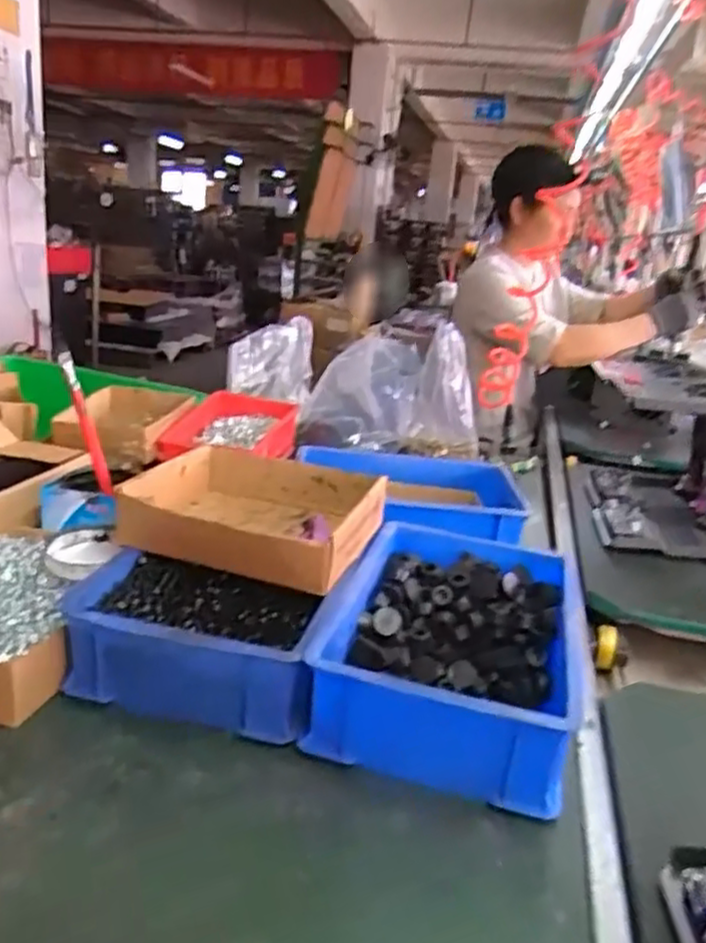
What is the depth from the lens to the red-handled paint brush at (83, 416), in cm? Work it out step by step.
Edge pixels: (57, 335), (110, 496)
Physical size across the view ≈ 16.8 cm
Apparent size = sqrt((110 - 57)^2 + (496 - 335)^2) = 169 px
Focal length ≈ 730 px
Depth = focal length * physical size / apparent size = 730 * 16.8 / 169 = 72.6 cm
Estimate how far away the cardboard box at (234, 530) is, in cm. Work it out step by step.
Edge pixels: (116, 489), (373, 538)
Physical size across the view ≈ 26.2 cm
Apparent size = sqrt((373 - 116)^2 + (538 - 489)^2) = 262 px
Depth = focal length * physical size / apparent size = 730 * 26.2 / 262 = 73.0 cm
